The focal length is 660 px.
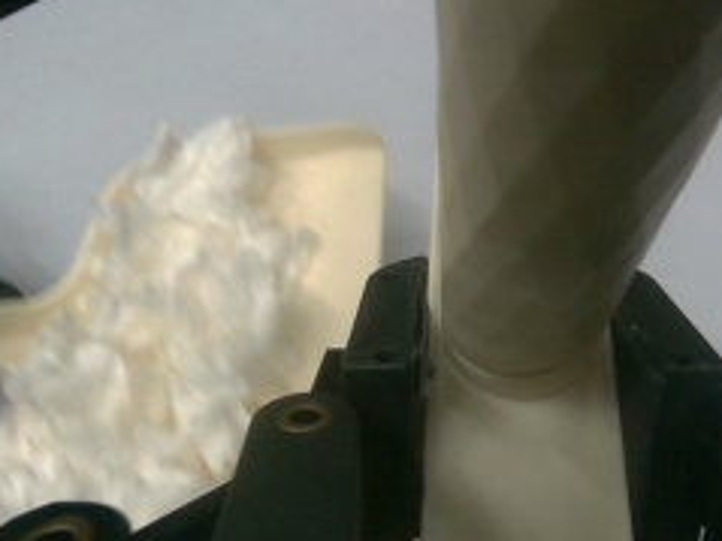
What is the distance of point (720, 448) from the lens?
6.7cm

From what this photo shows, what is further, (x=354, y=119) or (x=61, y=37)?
(x=61, y=37)

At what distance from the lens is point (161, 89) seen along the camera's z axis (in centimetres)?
40.5

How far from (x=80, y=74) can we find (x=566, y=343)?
1.403 ft

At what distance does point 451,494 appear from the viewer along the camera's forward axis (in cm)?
7.7

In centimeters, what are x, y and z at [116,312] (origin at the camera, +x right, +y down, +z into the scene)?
(-7.3, 1.3, 20.7)

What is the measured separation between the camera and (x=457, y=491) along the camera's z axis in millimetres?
78

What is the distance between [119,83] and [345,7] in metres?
0.15

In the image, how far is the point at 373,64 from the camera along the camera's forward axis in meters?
0.40

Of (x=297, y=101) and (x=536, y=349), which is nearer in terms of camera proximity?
(x=536, y=349)

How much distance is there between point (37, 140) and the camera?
394mm

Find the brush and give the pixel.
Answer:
[557,146]

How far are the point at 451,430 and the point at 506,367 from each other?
0.035 feet

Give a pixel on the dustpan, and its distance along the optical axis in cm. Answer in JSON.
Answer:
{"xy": [339, 197], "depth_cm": 24.6}

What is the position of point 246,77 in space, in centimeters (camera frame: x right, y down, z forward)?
(-6.7, -11.5, 40.5)

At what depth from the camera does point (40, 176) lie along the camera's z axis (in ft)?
1.22

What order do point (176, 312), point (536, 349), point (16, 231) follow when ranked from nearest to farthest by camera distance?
point (536, 349) → point (176, 312) → point (16, 231)

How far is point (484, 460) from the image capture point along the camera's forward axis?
0.259ft

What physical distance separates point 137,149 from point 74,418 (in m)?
0.22
